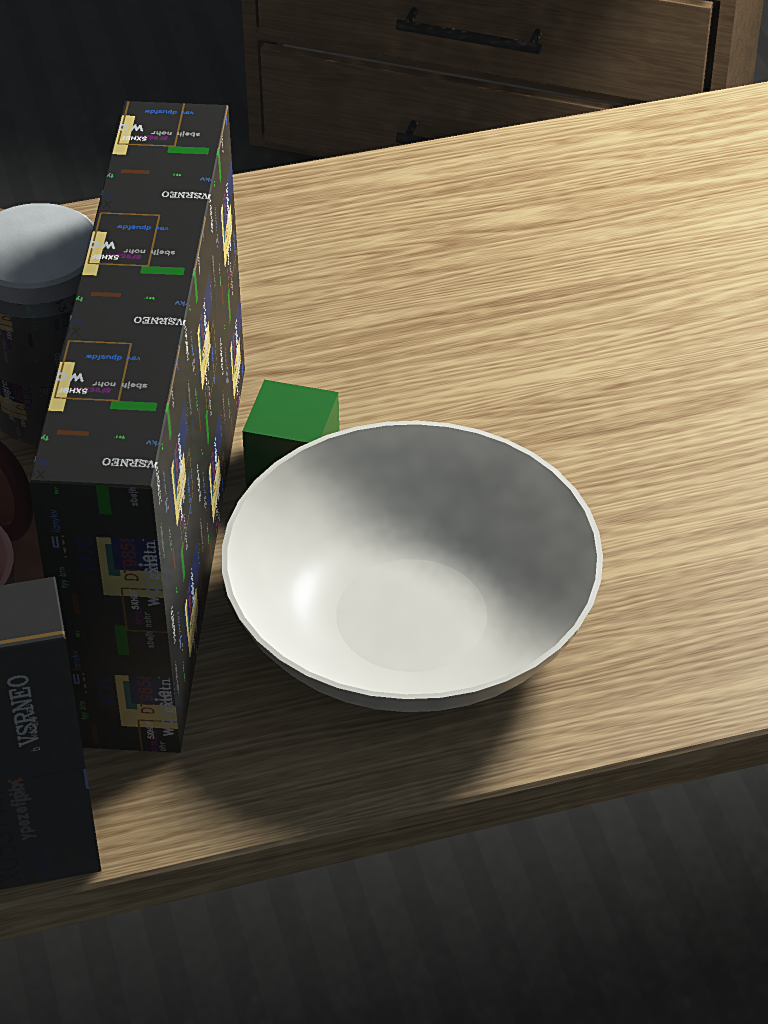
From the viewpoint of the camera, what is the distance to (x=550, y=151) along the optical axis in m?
1.520

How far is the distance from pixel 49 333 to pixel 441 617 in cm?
26.2

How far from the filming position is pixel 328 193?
4.890ft

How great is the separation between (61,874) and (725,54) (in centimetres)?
149.7

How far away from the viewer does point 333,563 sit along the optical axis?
1256mm

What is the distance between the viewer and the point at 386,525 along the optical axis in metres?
1.271

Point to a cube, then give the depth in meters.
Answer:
[285,423], 1.279 meters

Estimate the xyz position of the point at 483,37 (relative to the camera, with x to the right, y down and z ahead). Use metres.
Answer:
(0.102, -0.487, 2.394)

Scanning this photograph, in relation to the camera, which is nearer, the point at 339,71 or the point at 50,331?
the point at 50,331

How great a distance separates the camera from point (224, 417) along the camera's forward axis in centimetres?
128.6

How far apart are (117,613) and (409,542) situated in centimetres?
22.1

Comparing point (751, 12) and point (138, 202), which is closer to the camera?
point (138, 202)

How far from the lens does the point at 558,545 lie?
123.5 centimetres

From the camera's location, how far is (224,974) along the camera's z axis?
1877mm

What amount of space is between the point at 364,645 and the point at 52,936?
2.570 ft

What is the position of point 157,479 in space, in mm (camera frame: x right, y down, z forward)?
(-102, -15, 1052)

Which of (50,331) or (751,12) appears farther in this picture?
(751,12)

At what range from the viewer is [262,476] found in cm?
123.8
